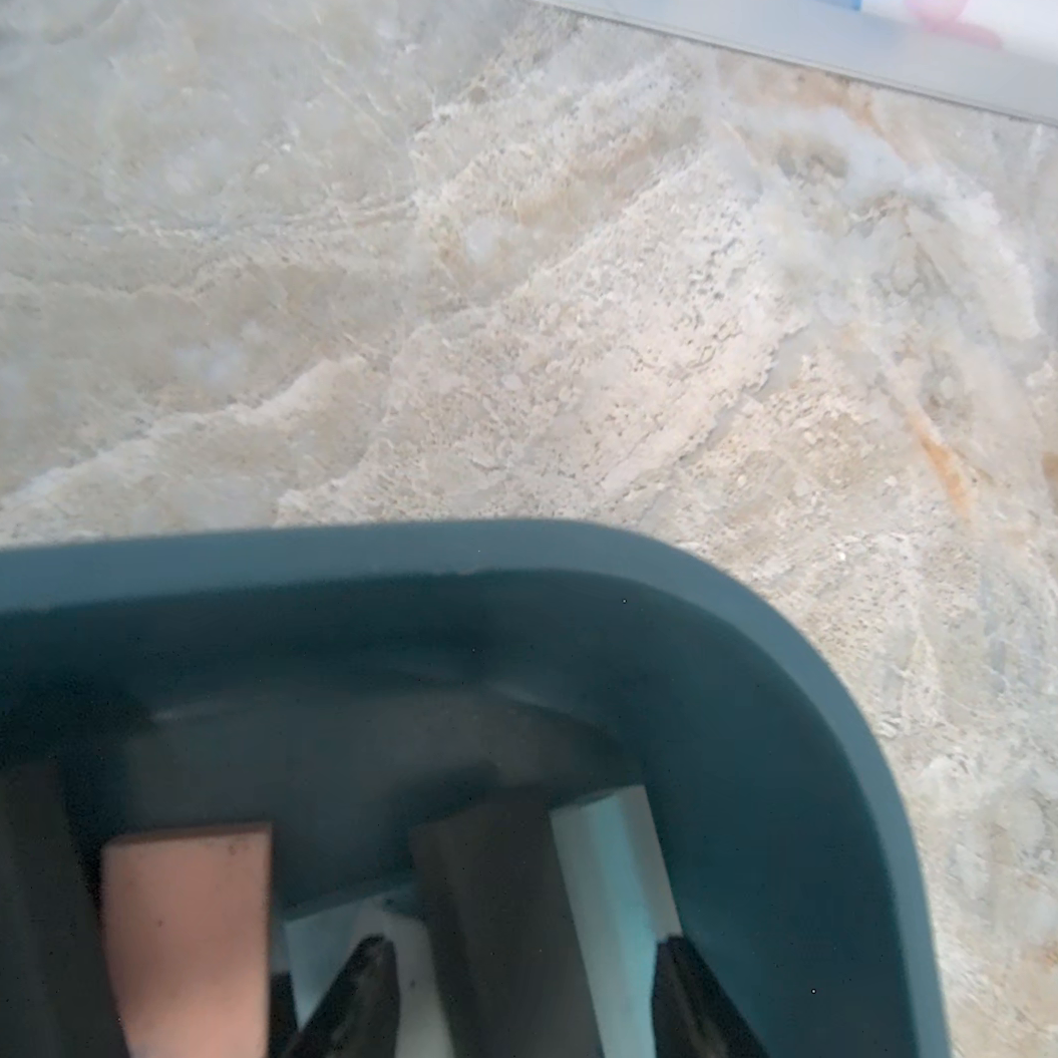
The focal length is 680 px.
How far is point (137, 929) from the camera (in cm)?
10.4
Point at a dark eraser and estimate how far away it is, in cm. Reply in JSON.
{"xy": [508, 1032], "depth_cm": 10.8}
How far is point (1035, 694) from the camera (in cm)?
18.5
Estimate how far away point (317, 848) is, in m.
0.121
